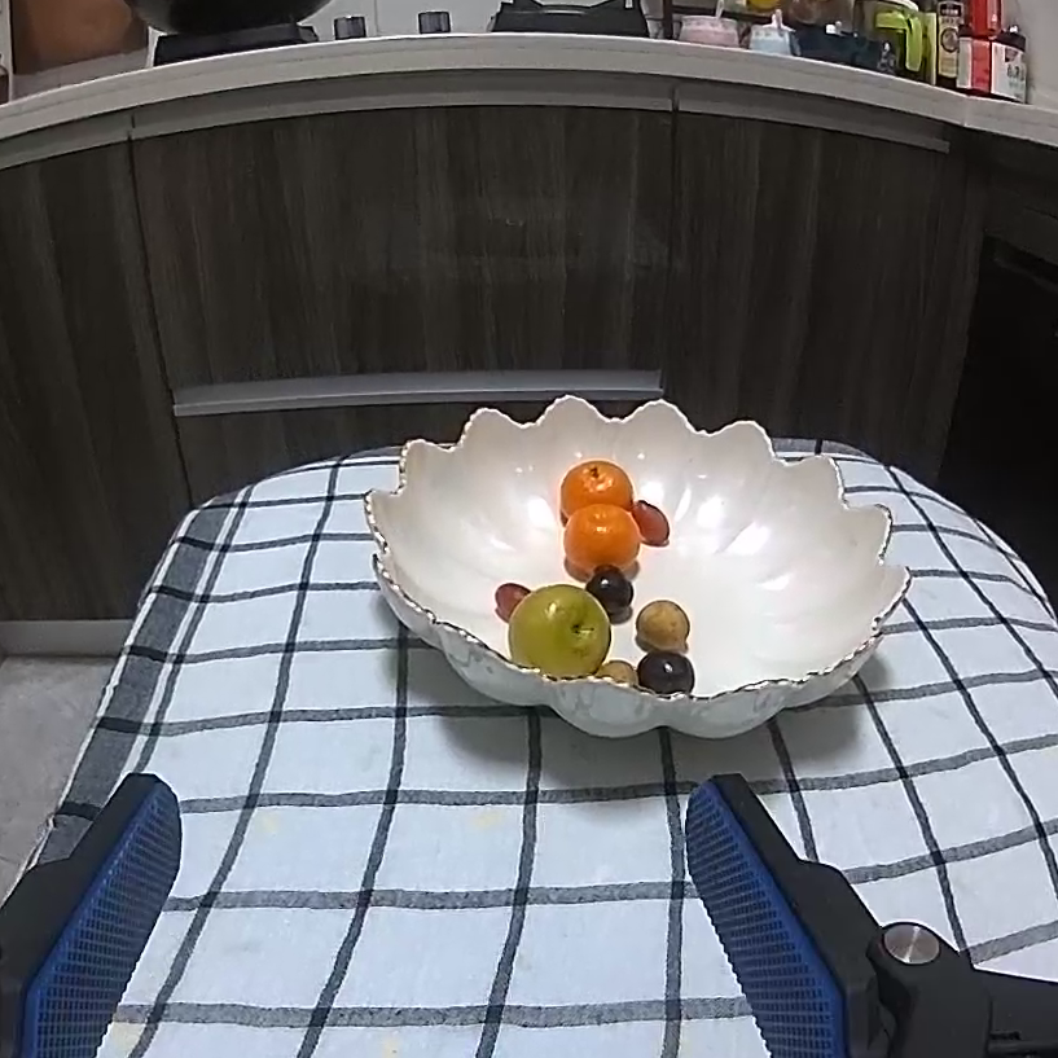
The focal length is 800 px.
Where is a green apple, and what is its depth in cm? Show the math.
Position in the image: (557, 627)
Opposite edges: (506, 631), (610, 631)
Span in pixels = 610 - 506 = 104 px
Physical span: about 4.7 cm
Depth = focal length * physical span / span in pixels = 800 * 4.7 / 104 = 36.2 cm
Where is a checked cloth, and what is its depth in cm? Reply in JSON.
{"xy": [442, 936], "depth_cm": 27.2}
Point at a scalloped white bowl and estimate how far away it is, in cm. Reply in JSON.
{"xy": [767, 522], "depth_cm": 45.5}
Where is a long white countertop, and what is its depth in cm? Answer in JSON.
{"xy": [442, 70], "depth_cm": 67.5}
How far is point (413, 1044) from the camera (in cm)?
23.4
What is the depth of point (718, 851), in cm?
10.3
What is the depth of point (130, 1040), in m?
0.230
